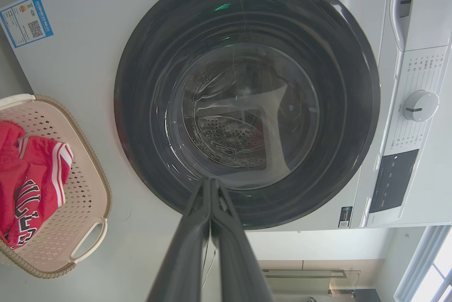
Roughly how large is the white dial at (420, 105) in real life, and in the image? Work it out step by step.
True span ≈ 5.2 cm
Edges: (416, 121), (425, 91)
Span in the image = sqrt((425 - 416)^2 + (121 - 91)^2) = 31 px
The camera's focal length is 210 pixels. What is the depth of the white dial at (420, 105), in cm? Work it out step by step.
Depth = focal length * true span / span in the image = 210 * 5.2 / 31 = 35.2 cm
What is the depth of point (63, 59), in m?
0.360
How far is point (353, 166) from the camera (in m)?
0.372
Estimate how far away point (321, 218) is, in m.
0.486
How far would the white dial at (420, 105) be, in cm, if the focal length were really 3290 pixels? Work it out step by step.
Depth = focal length * true span / span in the image = 3290 * 5.2 / 31 = 551.9 cm
